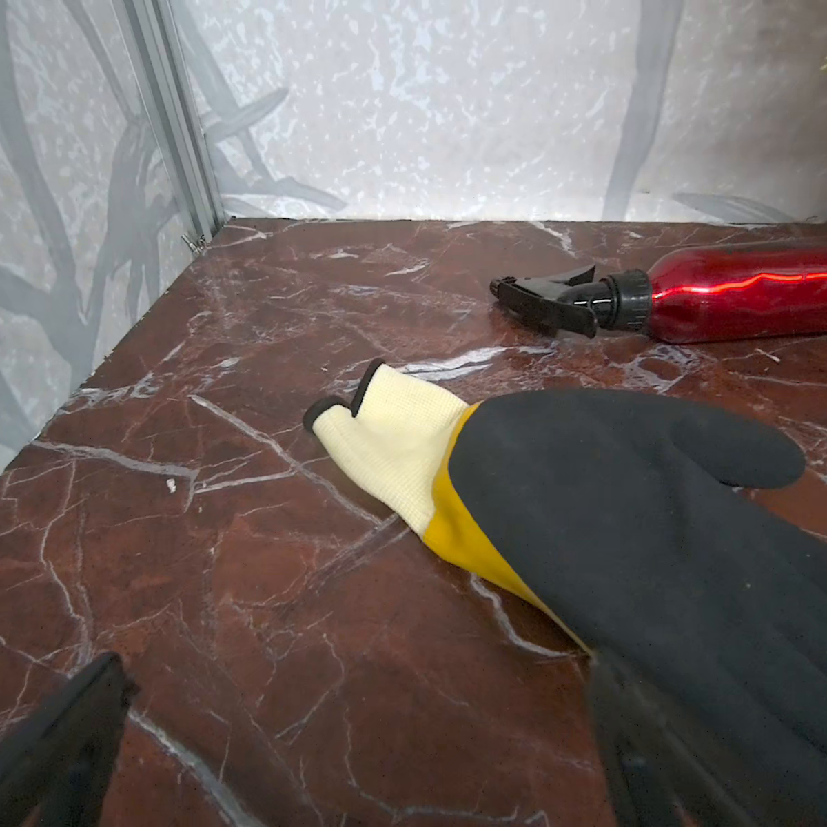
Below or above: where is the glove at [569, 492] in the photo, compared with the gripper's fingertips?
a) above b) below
a) above
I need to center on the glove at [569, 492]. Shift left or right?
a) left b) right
b) right
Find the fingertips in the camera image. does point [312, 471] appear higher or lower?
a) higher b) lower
a) higher
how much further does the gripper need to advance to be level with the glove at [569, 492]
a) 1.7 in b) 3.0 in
b) 3.0 in
